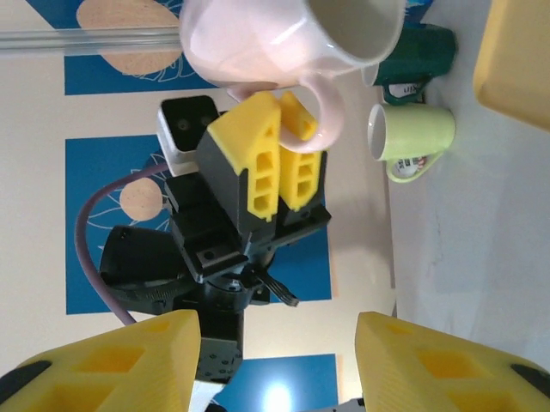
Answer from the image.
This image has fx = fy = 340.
If the image were mirrored left to right before planning, on which side, left or right, would the mug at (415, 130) appear? Answer: left
Sliding the camera sideways to centre the handle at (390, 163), which way should it move, left or right? Answer: right
